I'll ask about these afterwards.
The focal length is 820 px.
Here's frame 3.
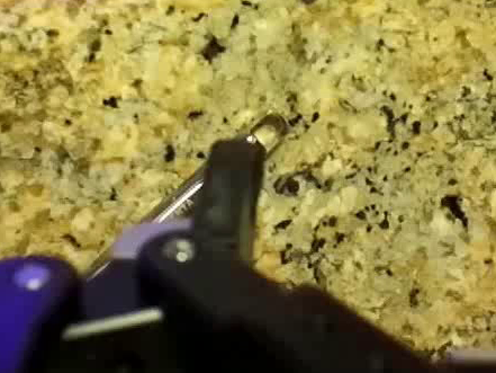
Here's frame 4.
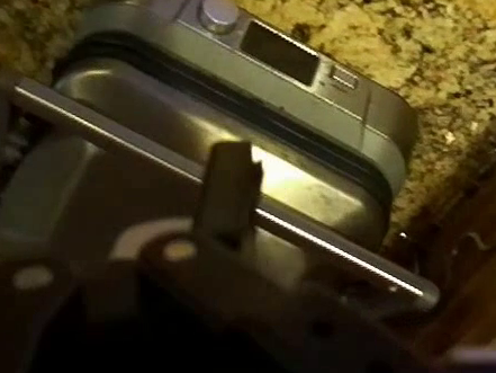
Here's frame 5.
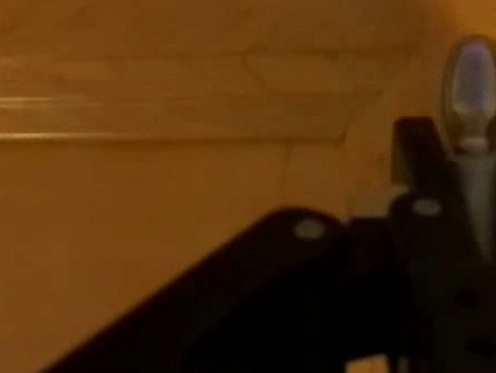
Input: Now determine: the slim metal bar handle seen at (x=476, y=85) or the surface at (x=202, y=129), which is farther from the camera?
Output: The surface at (x=202, y=129)
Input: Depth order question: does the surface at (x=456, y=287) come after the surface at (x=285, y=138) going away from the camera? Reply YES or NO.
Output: NO
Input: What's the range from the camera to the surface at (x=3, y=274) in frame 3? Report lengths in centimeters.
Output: 11.0 cm
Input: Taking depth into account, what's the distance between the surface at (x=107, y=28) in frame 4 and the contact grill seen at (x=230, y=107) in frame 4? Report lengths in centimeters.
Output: 11.4 cm
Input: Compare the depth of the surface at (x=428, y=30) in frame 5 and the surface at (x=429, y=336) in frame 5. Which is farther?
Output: The surface at (x=428, y=30) in frame 5
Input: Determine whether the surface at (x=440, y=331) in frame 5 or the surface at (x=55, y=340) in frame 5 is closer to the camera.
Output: The surface at (x=440, y=331) in frame 5
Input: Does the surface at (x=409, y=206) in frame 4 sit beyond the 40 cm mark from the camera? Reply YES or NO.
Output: YES
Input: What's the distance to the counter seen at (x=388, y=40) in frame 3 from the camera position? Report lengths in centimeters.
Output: 43.2 cm
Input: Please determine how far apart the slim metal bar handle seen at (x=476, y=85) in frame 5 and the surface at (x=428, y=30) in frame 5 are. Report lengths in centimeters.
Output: 4.1 cm
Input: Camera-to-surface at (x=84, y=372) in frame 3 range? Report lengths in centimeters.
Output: 11.6 cm
